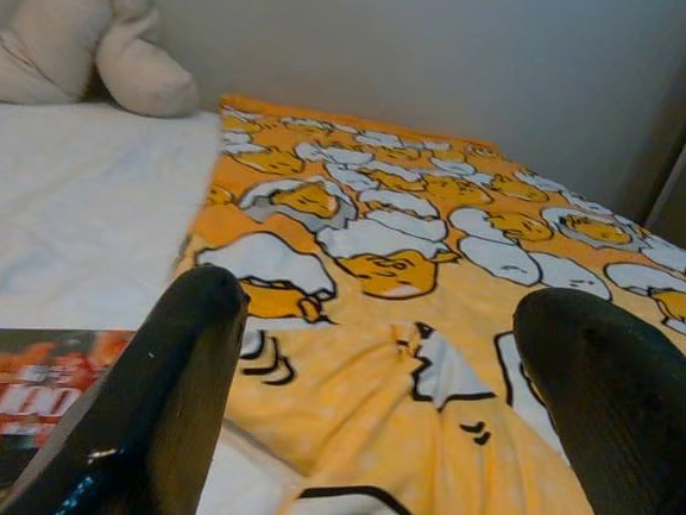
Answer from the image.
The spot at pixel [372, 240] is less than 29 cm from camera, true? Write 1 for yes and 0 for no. 0
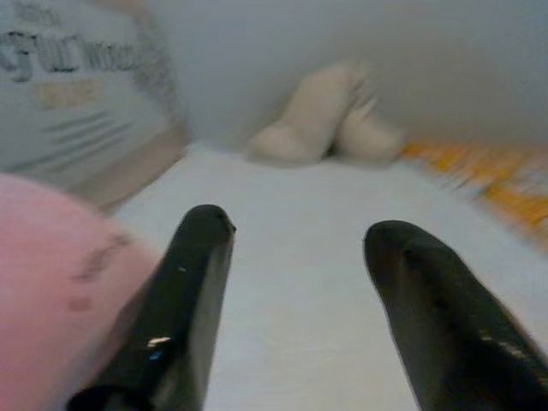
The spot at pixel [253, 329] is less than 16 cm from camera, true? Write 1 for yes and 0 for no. 0
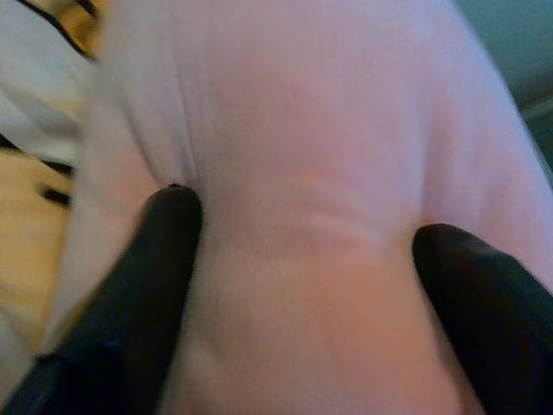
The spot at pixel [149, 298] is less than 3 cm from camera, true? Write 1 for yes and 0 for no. 0
